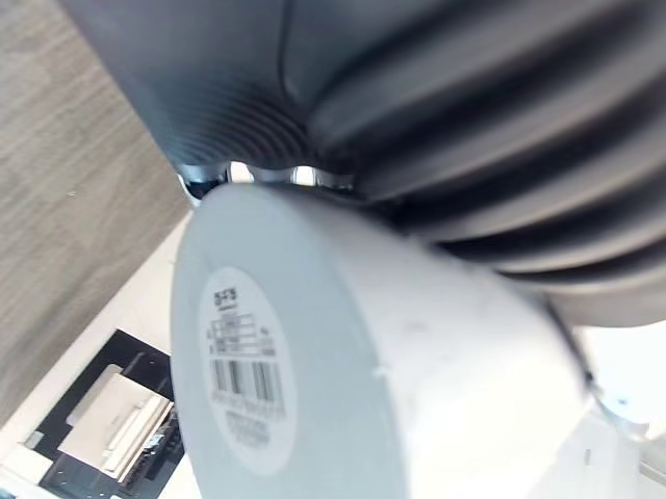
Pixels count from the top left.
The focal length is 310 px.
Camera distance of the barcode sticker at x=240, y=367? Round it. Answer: About 8 centimetres
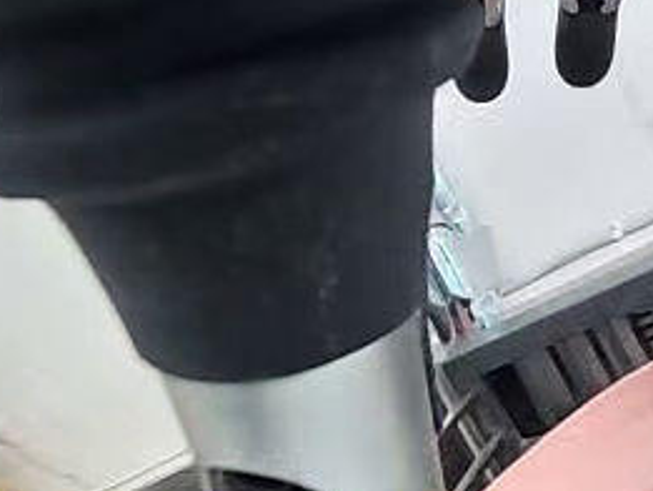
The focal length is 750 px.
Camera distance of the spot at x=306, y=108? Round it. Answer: About 5 centimetres
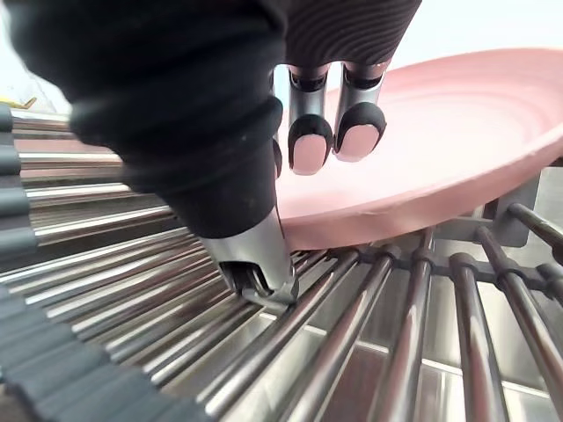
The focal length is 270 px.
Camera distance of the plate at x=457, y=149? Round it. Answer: About 15 centimetres
